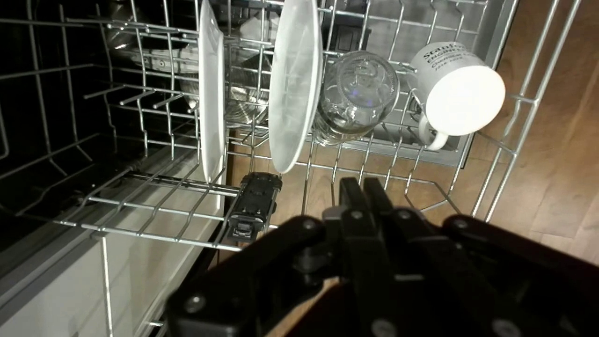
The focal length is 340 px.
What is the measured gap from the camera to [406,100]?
18.89 inches

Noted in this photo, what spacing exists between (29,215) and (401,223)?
1.362 ft

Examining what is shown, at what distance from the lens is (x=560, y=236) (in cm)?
124.6

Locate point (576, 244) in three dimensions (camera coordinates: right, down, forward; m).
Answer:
(0.997, 0.272, 1.249)

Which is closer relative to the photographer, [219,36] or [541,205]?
[219,36]

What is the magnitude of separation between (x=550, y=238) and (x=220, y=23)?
1366 mm

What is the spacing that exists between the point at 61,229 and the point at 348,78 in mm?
379

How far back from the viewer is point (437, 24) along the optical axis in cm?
44.1

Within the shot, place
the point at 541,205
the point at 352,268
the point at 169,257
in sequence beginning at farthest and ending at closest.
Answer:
the point at 541,205 > the point at 169,257 > the point at 352,268

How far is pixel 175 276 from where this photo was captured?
79.6 cm

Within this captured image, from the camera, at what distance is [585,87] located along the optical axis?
1052mm

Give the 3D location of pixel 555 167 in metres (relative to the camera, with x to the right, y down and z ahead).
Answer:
(0.855, -0.005, 1.157)

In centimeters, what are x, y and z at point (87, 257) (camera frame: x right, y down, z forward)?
(-27.3, 11.3, 43.8)

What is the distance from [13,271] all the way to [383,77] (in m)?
0.426

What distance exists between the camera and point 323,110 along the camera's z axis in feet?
1.210

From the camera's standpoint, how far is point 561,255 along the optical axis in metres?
0.103

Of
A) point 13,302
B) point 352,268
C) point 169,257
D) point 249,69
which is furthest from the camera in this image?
point 169,257

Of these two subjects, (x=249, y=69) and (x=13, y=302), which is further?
(x=249, y=69)

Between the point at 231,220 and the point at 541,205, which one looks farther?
the point at 541,205

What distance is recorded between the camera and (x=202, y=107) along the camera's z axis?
308 millimetres

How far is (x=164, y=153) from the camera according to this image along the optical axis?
559 mm

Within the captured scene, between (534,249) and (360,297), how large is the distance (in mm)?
66

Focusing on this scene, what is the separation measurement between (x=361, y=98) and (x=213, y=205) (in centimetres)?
67.9
